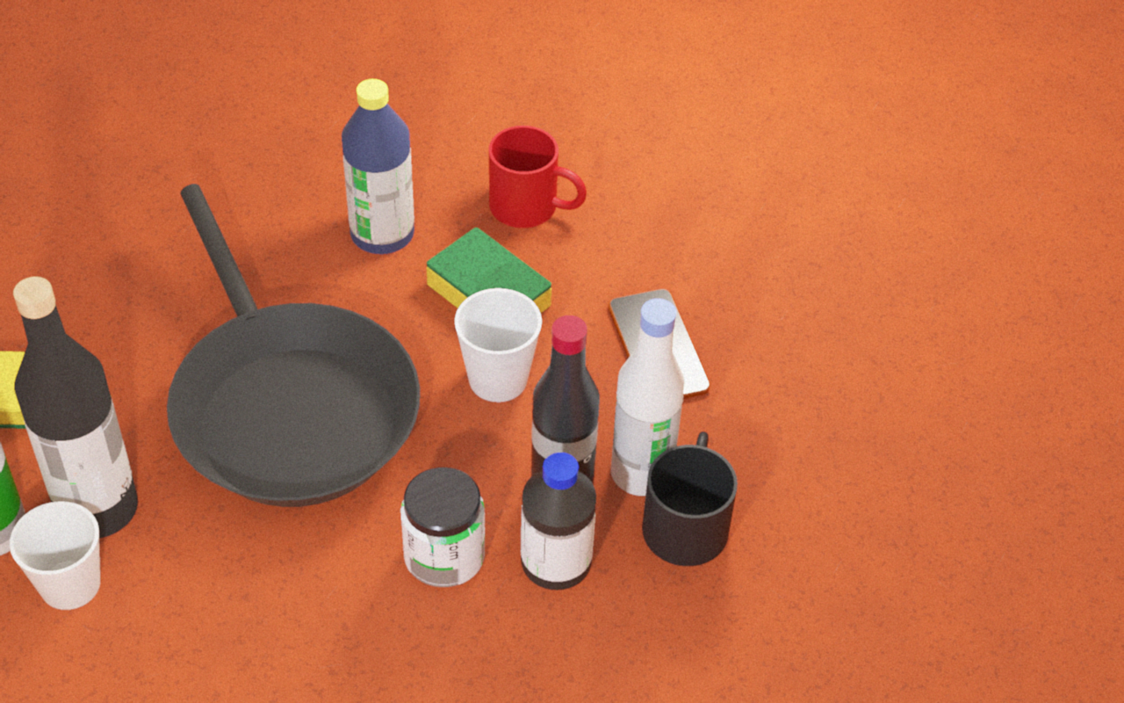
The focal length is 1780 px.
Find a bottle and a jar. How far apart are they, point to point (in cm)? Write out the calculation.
Bottle: pixel (71, 415), depth ≈ 150.2 cm
Jar: pixel (443, 526), depth ≈ 154.5 cm
Offset in the image plane ≈ 32.6 cm
Depth offset = 154.5 - 150.2 = 4.3 cm
Straight-line distance = sqrt(offset in the image plane^2 + depth offset^2) = sqrt(32.6^2 + 4.3^2) = 32.9 cm
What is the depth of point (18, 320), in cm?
180.6
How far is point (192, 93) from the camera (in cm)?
203.0
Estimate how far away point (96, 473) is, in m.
1.57
